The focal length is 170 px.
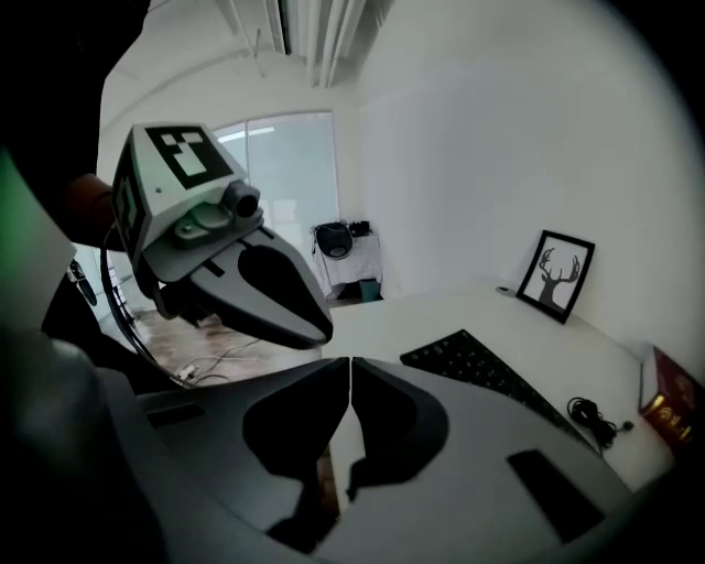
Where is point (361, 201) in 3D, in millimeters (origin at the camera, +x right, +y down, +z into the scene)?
(99, -959, 1961)

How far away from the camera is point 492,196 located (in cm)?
43.2

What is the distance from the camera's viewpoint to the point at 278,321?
9.2 cm

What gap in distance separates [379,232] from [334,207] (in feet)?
2.781

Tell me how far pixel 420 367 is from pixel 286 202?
88.72 inches

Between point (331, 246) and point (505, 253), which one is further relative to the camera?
point (331, 246)

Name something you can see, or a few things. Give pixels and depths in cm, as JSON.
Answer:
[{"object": "keyboard", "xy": [485, 370], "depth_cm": 17.2}]

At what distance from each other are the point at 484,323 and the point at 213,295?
41.4 cm

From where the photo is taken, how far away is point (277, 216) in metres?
1.970

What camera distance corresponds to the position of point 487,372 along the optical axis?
0.552ft

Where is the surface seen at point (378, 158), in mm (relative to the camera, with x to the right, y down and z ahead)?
(216, -1060, 1278)

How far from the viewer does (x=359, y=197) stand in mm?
1989

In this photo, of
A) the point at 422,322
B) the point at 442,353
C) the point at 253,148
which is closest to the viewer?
the point at 442,353

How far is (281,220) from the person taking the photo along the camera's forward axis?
6.552 ft

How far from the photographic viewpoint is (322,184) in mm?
1936

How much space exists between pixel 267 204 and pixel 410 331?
89.13 inches

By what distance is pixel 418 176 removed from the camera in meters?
0.825

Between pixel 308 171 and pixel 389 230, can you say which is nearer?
pixel 389 230
